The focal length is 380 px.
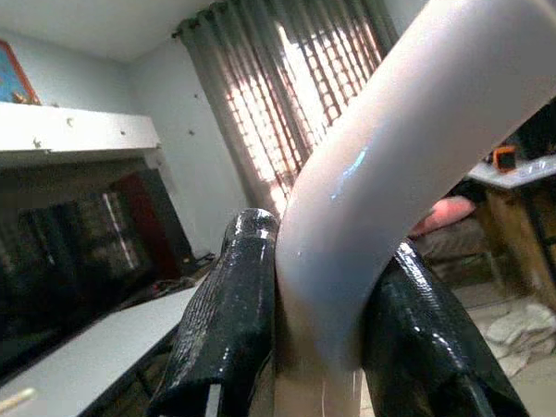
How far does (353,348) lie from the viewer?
0.071 metres

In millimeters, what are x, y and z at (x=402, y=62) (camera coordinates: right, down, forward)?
(20, -24, 60)

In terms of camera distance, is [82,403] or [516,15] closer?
[516,15]

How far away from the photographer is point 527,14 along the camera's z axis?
62 mm

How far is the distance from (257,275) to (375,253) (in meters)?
0.021

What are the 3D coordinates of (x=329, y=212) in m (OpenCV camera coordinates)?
(0.009, 0.001, 0.062)

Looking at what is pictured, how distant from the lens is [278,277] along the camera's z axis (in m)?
0.070

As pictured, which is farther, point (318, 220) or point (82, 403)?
point (82, 403)

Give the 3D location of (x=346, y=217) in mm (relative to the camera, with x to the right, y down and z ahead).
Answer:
(11, 1, 61)

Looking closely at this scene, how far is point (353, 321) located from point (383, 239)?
0.017 m

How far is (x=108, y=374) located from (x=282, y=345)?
1078 millimetres

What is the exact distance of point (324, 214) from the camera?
6.2cm

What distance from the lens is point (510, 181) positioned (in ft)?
3.505

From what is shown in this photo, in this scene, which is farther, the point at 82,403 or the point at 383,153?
the point at 82,403

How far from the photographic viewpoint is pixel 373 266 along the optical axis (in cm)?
6.4

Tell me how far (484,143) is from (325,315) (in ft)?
0.131

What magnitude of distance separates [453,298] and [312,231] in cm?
2.7

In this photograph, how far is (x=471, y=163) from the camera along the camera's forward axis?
0.205ft

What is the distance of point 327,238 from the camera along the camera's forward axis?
0.063 m

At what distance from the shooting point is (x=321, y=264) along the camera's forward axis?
0.210 ft
